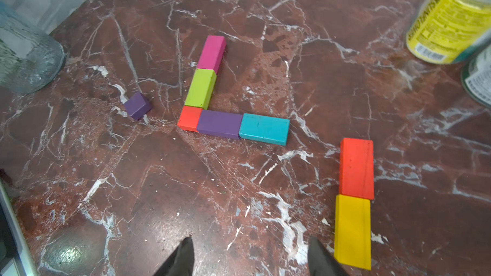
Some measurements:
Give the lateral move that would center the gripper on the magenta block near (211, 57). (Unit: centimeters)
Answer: 6.2 cm to the left
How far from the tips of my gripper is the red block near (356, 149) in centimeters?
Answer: ~16.3 cm
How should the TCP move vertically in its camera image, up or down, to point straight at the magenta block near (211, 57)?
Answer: up
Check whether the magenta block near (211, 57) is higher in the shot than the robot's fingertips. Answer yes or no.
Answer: yes
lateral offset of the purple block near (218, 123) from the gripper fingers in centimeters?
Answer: 4.4 cm to the left
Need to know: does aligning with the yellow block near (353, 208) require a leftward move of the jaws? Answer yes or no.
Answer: no
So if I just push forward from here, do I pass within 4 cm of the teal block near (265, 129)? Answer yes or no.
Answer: yes
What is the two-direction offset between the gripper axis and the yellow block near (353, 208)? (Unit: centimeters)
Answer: 10.4 cm to the right, 5.1 cm down
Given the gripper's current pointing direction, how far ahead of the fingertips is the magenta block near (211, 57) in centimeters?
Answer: ~24.2 cm
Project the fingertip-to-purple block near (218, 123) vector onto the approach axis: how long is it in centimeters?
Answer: ~16.4 cm
